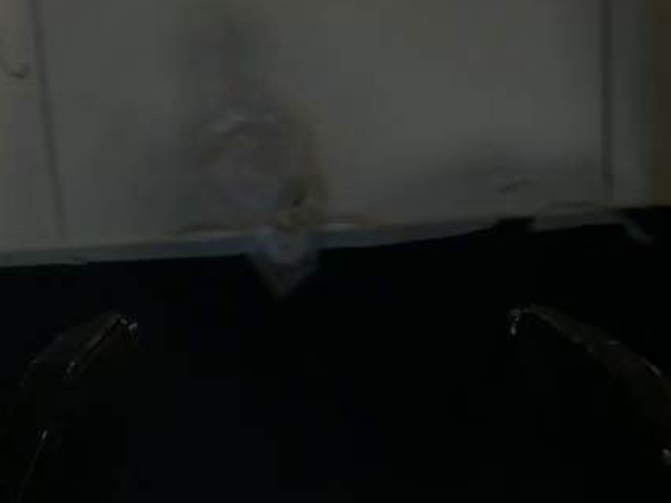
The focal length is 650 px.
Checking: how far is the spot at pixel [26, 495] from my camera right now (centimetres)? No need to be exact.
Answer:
approximately 7 centimetres
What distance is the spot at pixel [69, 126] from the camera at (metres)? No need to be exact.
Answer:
approximately 0.70 metres
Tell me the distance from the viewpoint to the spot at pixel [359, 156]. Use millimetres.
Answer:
approximately 628 millimetres
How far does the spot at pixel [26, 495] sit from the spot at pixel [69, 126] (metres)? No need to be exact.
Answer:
approximately 0.71 metres
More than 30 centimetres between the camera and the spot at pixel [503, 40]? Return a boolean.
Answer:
true
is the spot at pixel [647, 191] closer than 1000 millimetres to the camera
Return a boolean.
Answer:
true
